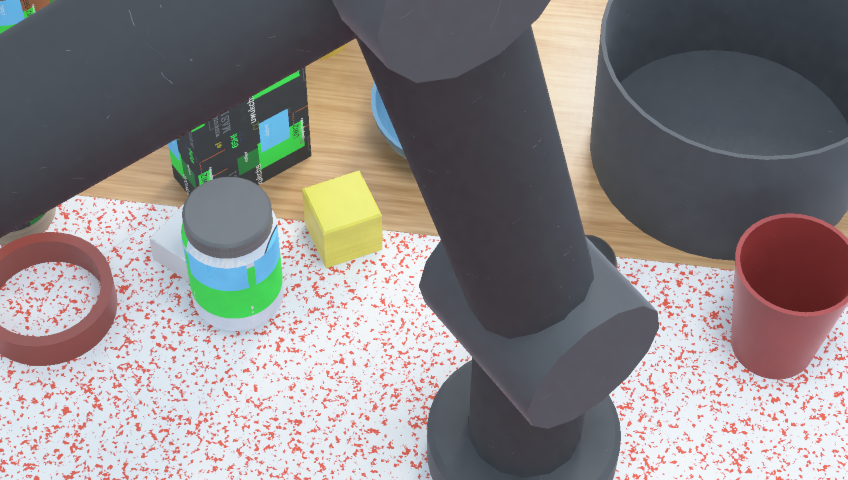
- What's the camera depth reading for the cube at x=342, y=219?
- 114.5cm
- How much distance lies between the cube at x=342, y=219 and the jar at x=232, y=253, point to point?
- 10.2cm
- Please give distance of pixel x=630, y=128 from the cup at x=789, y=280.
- 14.4cm
